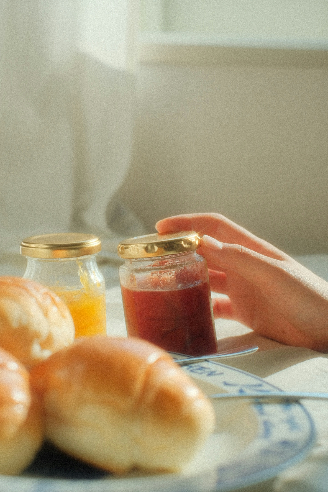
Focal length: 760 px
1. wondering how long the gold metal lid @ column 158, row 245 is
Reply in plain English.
Roughly 60 mm at its longest.
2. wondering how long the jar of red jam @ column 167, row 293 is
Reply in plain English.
Roughly 92 mm at its longest.
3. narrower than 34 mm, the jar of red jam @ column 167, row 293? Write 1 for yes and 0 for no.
0
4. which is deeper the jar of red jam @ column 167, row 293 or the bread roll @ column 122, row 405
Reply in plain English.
The farther one is the jar of red jam.
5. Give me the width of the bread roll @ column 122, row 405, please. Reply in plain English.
roughly 64 mm
